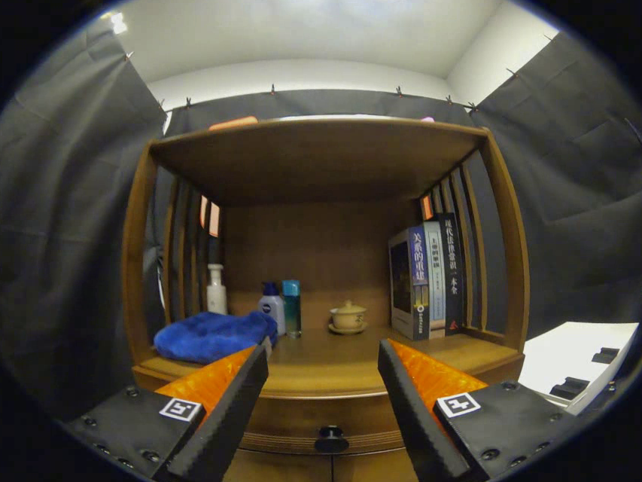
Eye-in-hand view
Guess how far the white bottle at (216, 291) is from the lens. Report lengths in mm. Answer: 522
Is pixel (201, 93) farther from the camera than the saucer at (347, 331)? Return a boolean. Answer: true
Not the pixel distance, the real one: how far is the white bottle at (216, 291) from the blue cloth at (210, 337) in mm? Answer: 226
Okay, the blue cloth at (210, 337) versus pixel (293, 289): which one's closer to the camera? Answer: blue cloth at (210, 337)
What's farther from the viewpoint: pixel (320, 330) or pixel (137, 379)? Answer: pixel (320, 330)
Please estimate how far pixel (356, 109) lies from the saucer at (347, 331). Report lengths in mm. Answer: 1699
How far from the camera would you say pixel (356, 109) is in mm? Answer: 1551
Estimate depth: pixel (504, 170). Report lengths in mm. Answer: 301
